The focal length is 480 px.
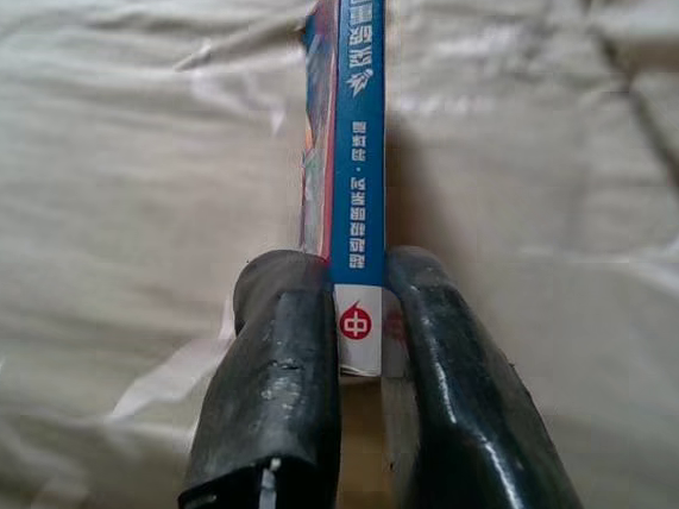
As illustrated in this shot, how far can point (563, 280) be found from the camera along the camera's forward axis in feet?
0.783

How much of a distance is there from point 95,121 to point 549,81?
287 mm

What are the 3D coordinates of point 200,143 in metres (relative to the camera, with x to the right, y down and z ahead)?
(-0.081, -0.064, 0.270)

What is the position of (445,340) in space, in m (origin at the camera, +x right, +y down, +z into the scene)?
(0.014, 0.012, 0.066)

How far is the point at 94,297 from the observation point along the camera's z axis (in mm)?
223

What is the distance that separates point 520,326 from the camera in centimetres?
22.6

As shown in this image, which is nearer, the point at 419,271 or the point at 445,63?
the point at 419,271

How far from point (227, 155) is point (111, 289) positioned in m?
0.096

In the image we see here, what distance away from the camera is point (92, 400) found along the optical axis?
0.668ft

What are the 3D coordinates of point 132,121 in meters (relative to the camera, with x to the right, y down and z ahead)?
(-0.123, -0.079, 0.276)

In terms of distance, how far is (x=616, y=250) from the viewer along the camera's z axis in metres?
0.250

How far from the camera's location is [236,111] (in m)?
0.282

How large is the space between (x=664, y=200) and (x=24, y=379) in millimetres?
332

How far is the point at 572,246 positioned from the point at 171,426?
8.33 inches

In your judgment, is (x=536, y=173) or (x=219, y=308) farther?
(x=536, y=173)

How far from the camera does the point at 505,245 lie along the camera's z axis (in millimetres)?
247

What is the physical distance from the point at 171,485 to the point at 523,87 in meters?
0.299

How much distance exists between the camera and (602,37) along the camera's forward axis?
0.322 m

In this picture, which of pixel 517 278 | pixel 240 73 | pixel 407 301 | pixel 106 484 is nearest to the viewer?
pixel 407 301

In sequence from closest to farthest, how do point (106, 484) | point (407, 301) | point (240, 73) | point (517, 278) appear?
point (407, 301) < point (106, 484) < point (517, 278) < point (240, 73)

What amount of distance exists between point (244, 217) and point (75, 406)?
11.5 cm

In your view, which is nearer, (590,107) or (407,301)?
(407,301)

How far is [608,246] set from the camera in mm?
250
